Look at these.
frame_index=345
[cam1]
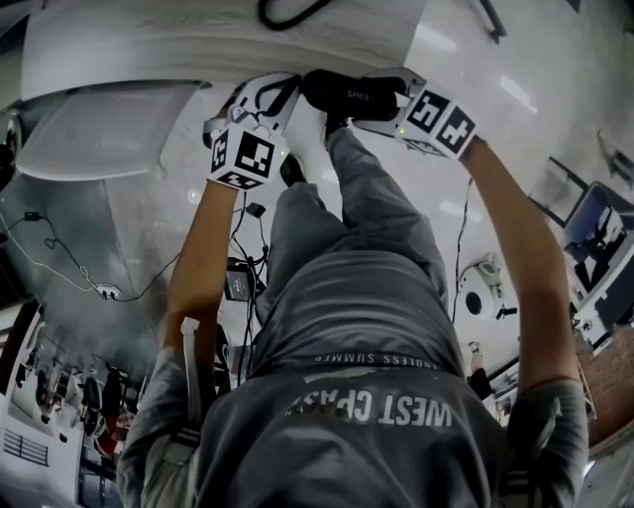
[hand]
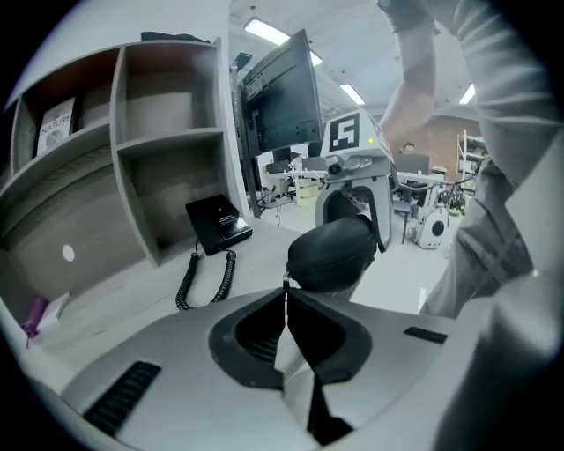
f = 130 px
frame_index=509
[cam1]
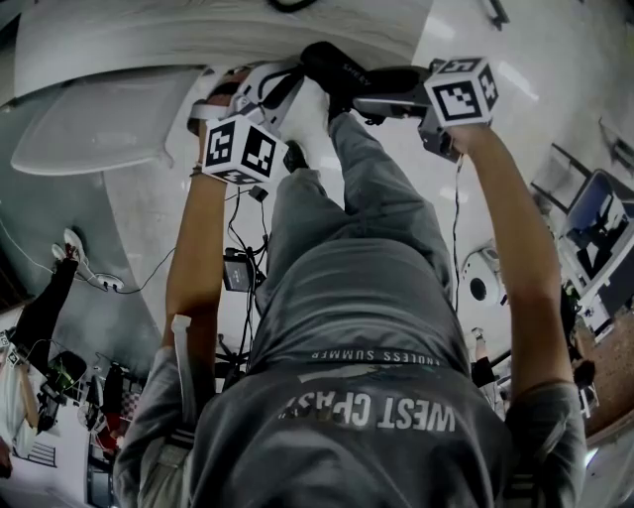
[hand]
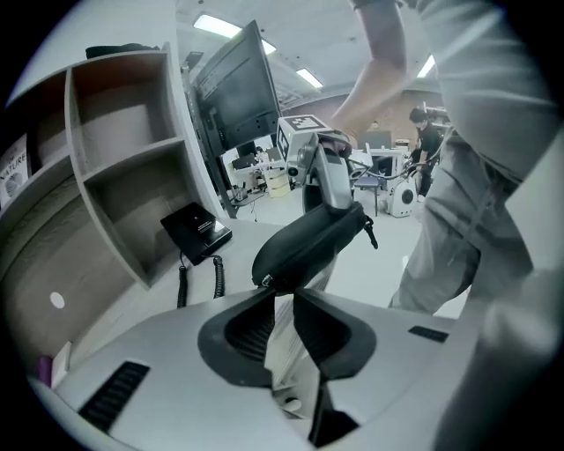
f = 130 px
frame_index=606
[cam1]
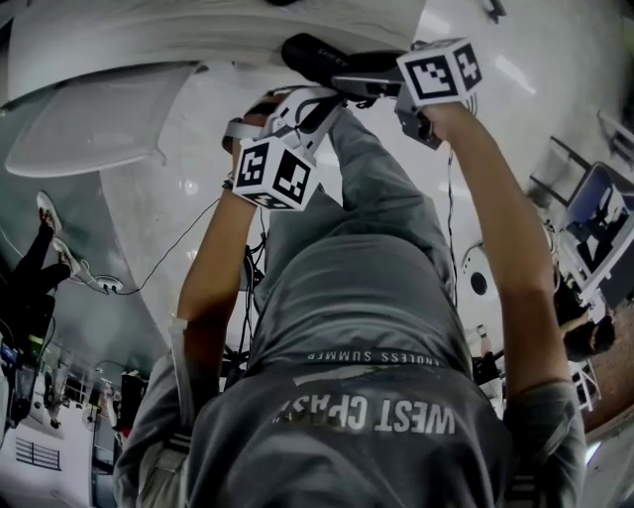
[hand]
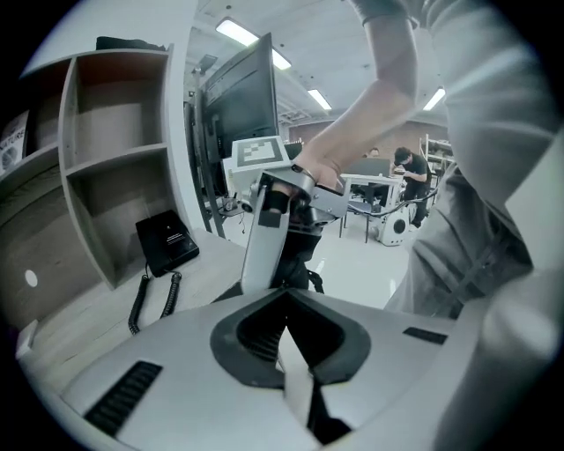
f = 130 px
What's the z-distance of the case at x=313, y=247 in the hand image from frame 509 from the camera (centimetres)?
11.1 cm

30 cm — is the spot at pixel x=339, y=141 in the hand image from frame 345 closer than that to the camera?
Yes

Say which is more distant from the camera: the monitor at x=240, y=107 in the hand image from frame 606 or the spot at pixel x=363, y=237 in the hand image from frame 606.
The spot at pixel x=363, y=237 in the hand image from frame 606

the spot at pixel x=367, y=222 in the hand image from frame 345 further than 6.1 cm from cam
Yes

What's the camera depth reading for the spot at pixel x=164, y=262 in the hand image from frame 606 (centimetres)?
22.1 cm

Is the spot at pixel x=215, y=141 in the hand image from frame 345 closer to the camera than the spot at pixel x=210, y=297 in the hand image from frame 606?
No

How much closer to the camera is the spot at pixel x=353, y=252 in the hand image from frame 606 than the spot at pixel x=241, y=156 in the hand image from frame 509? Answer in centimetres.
152.5 cm

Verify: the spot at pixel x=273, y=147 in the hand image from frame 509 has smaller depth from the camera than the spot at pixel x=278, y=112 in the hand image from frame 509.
No

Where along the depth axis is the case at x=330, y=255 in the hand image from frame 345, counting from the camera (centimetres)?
10.5 cm

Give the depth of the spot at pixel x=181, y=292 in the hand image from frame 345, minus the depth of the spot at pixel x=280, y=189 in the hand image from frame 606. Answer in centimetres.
2.8 cm

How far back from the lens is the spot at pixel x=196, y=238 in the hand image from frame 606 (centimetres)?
37.7 cm

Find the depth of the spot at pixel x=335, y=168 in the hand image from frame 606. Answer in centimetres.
16.7 cm

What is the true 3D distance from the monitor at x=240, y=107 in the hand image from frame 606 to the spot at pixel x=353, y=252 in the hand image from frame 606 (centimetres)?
166.9 cm

